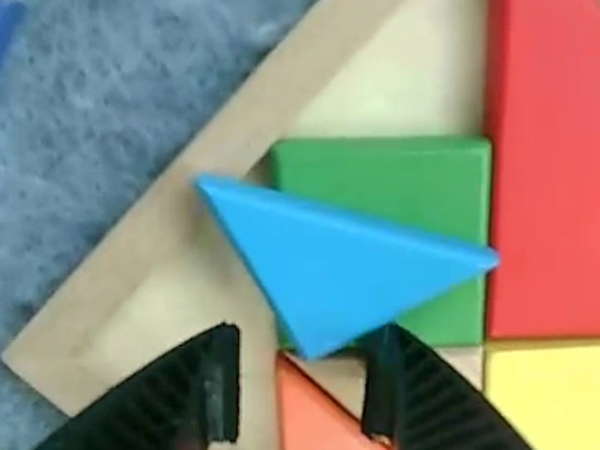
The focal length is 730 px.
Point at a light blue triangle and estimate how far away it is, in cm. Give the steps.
Location: (338, 272)
Edges: (310, 356), (349, 212)
Size in pixels = sqrt((349 - 310)**2 + (356 - 212)**2) = 149 px
Real size ~ 2.4 cm
Distance from the camera = focal length * real size / size in pixels = 730 * 2.4 / 149 = 11.8 cm
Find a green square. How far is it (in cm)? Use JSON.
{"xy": [427, 183], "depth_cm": 11.5}
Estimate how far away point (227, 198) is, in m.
0.109
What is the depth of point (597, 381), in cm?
12.5
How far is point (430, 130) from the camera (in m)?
0.121
